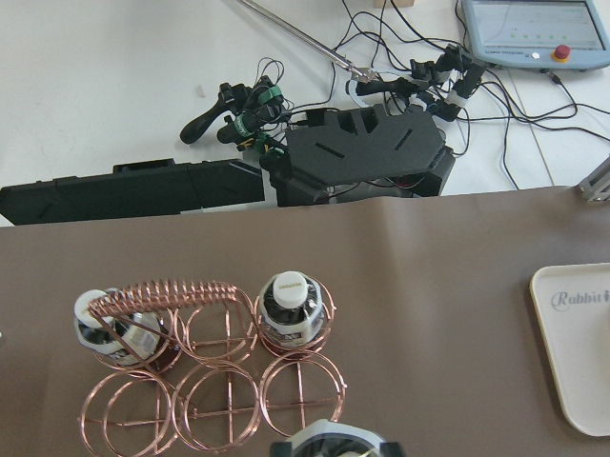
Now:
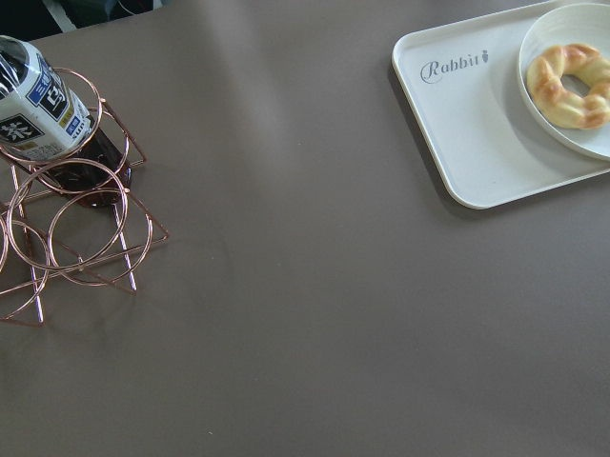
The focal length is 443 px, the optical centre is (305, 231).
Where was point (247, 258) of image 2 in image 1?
[395, 431]
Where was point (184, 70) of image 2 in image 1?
[363, 257]
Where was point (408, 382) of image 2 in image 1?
out of view
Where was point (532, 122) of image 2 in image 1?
out of view
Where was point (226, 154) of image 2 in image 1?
[388, 336]
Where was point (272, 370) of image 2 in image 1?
out of view
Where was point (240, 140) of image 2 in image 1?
[400, 326]
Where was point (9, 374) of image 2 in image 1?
out of view
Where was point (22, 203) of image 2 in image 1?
[229, 341]
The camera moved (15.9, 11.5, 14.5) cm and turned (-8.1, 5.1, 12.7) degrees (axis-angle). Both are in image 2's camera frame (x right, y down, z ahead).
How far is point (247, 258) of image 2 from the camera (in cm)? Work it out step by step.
Match in image 1: (395, 431)
Lens distortion: small
With the camera's turn undone = (395, 431) rotated by (8.1, -5.1, -12.7) degrees = (384, 339)
Shift in x = 384 − 247 = 137 px
Pixels from centre = 384 − 305 = 79 px
Depth = (focal length × move right − pixels from centre × move ahead) ÷ shift = (443 × 15.9 − 79 × 14.5) ÷ 137 = (7043.7 − 1145.5) ÷ 137 = 5898.2 ÷ 137 = 43.1 cm
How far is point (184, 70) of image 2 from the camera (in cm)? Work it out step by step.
Match in image 1: (363, 257)
Lens distortion: small
With the camera's turn undone = (363, 257) rotated by (8.1, -5.1, -12.7) degrees = (321, 186)
Shift in x = 321 − 184 = 137 px
Pixels from centre = 321 − 305 = 16 px
Depth = (focal length × move right − pixels from centre × move ahead) ÷ shift = (443 × 15.9 − 16 × 14.5) ÷ 137 = (7043.7 − 232) ÷ 137 = 6811.7 ÷ 137 = 49.7 cm
